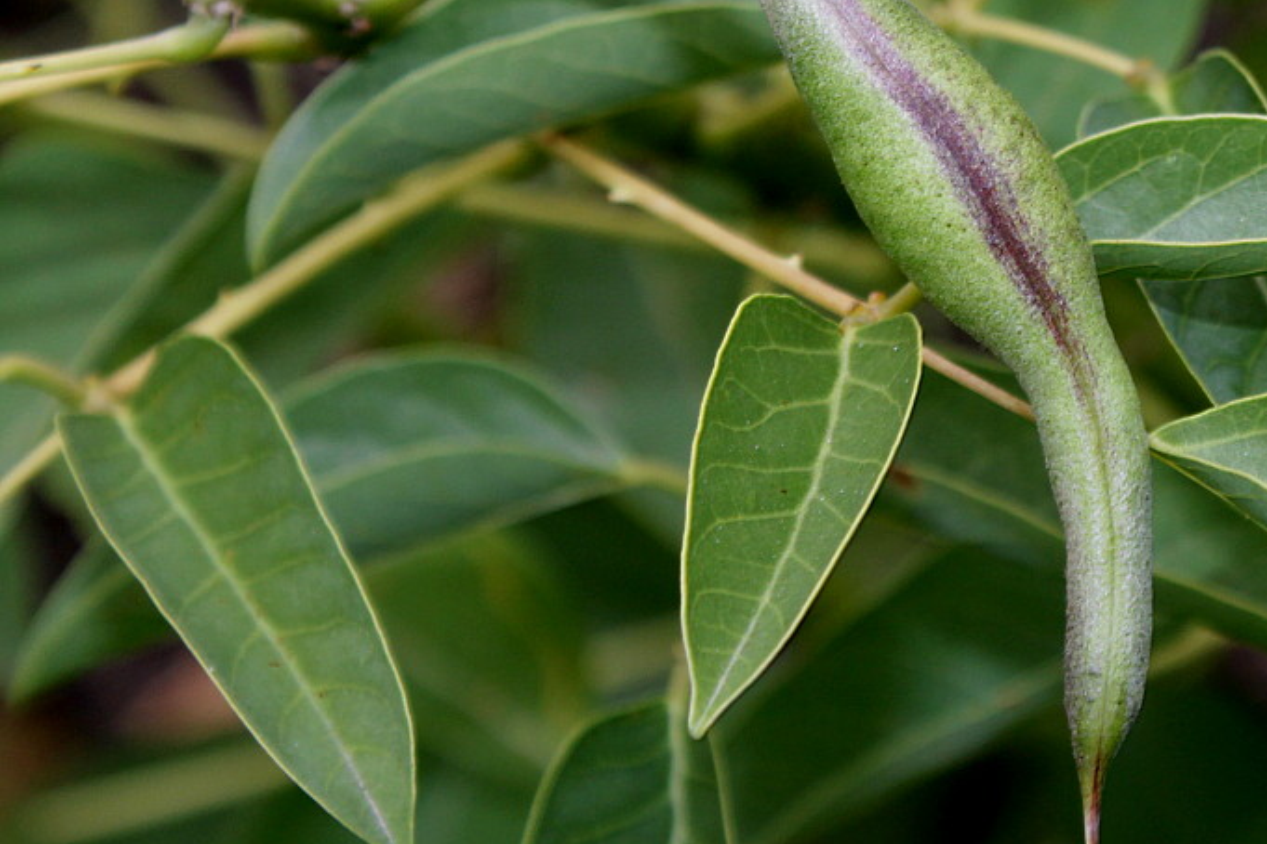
the thin twig at (x=754, y=257) longest visible dimension (m): 0.061
Euclidean distance the green seed pod at (x=938, y=224) to the thin twig at (x=754, y=257) (m): 0.039
the green seed pod depth (from camera) (m): 0.202
